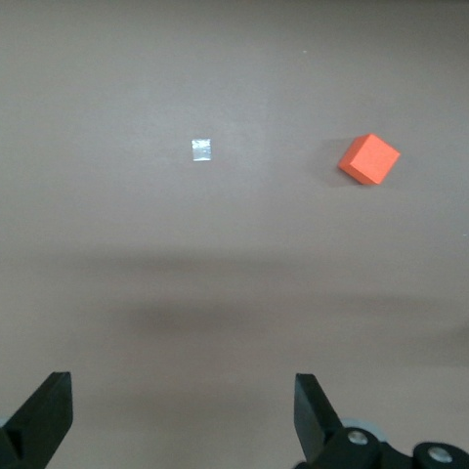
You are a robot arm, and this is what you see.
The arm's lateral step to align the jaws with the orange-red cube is 22.1cm right.
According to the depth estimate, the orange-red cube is 49.7cm from the camera.
